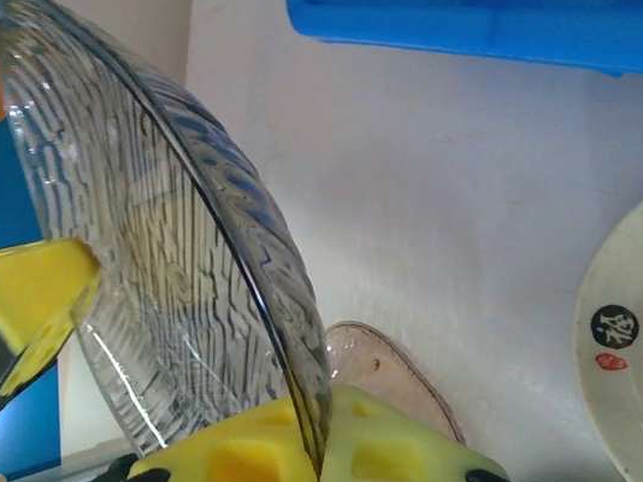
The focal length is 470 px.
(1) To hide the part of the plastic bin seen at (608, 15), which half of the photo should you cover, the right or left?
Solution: Right.
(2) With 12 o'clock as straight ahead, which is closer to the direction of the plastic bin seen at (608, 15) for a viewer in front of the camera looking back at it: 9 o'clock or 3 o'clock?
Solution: 9 o'clock.
